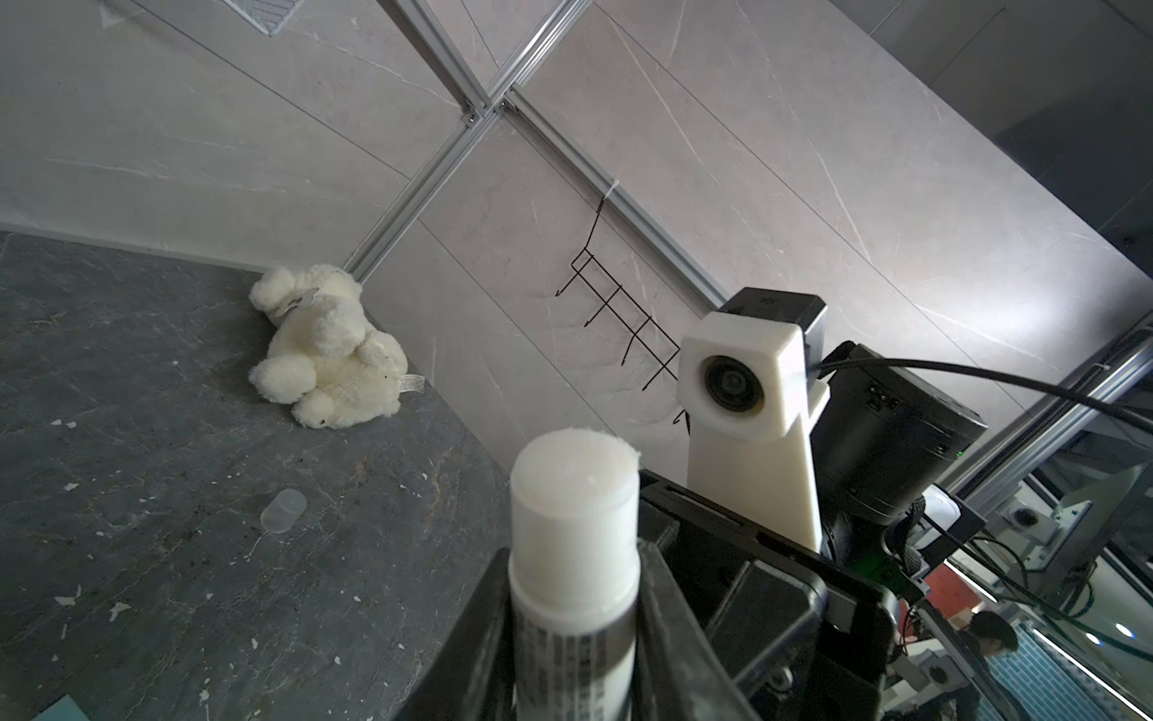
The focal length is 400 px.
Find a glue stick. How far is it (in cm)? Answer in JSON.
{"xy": [586, 506], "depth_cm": 6.6}
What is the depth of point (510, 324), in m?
0.787
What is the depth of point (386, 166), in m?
0.703
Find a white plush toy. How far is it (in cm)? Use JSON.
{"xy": [334, 366], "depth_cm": 46.4}
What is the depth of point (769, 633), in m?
0.109
